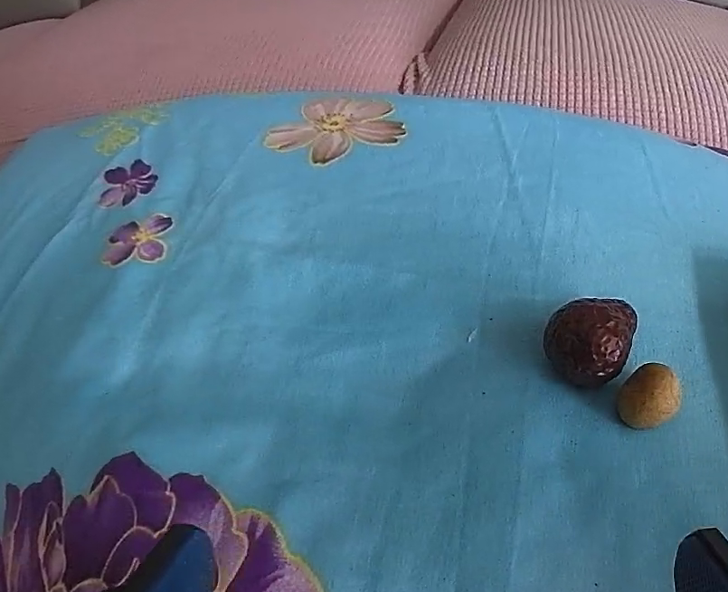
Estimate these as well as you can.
Find how much deeper the point at (341,67) is than the point at (396,568) in this image. I need it in centimetres. Number only. 29.8
Relative to the camera, is the point at (672,253) nearer than the point at (30,470)? (yes/no) no
Taking 8 cm as the threshold, is the point at (382,587) beyond it from the camera? (yes/no) yes
The point at (330,270) closer than 60 cm to the lens? (yes/no) yes
